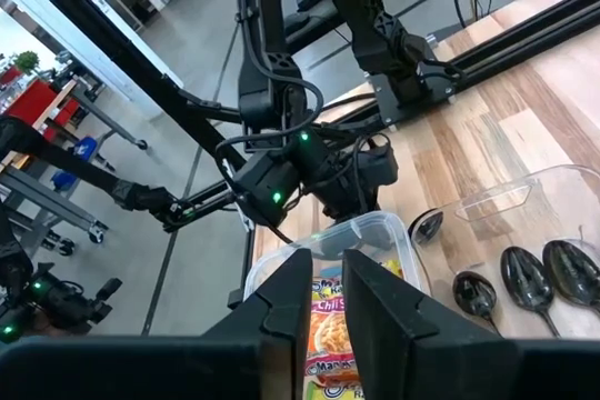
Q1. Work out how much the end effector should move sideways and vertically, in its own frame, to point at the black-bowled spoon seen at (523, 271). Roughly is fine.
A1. 0.23 m right / 0.14 m down

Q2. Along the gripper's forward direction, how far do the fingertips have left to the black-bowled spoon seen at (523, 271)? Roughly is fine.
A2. 0.22 m

